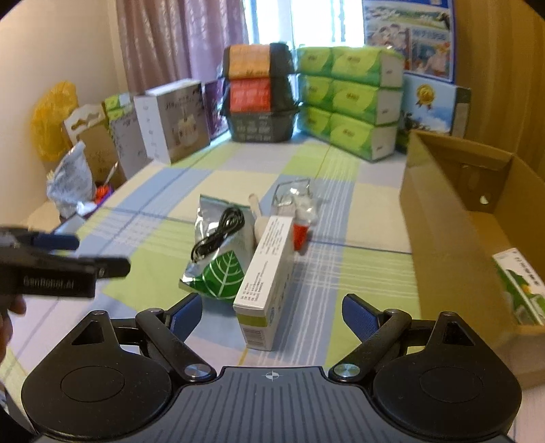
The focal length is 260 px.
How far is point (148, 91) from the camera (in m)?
0.486
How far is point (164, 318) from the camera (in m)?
0.090
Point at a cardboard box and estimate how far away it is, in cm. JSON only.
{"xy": [258, 303], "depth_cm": 18.5}
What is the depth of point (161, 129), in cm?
51.2
